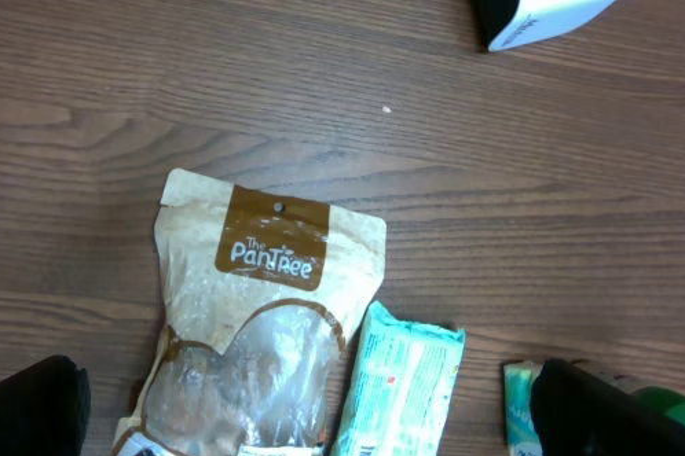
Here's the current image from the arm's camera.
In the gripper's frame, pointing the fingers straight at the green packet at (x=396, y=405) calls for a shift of 0.070 m to the right and 0.175 m down.
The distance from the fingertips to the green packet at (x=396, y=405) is 0.242 m.
